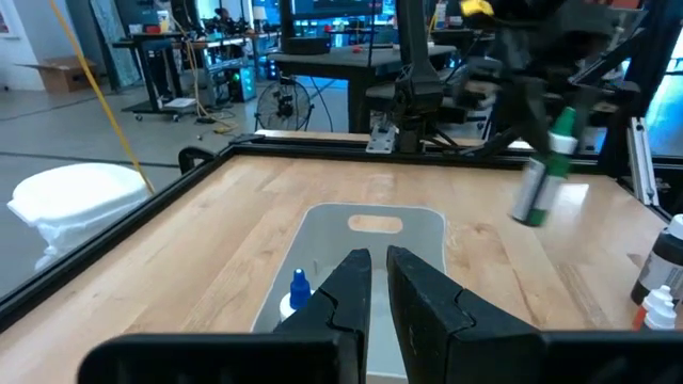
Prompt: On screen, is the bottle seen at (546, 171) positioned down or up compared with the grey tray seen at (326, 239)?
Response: up

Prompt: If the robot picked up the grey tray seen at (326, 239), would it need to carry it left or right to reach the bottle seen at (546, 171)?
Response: right

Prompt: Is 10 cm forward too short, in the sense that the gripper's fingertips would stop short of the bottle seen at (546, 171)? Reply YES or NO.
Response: YES

